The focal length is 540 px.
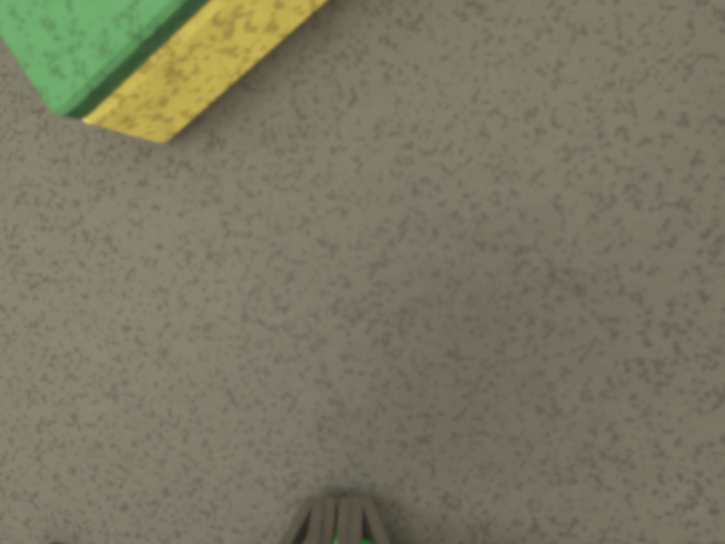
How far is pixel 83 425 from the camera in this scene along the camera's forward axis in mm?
131

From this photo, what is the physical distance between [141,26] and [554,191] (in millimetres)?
77

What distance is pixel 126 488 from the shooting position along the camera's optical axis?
13.0 centimetres

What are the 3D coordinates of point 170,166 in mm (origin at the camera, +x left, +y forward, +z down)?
(43, 121, -23)

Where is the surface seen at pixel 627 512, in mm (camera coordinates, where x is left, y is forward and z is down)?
(-52, 102, 47)

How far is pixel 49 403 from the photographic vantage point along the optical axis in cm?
13.3

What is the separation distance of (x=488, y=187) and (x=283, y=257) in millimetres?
45

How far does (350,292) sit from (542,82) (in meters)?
0.055

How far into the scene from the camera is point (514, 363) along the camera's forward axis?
0.105 meters

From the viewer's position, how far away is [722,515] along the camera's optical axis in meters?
0.098

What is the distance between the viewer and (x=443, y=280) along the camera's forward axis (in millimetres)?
108

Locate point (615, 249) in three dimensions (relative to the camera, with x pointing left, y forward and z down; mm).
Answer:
(-48, 100, -4)

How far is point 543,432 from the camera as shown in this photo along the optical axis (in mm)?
105

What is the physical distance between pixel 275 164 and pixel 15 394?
0.293 feet

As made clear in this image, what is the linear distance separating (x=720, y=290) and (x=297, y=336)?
8.2 centimetres

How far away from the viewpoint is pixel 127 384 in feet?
0.419

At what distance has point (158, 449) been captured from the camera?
12.7 cm
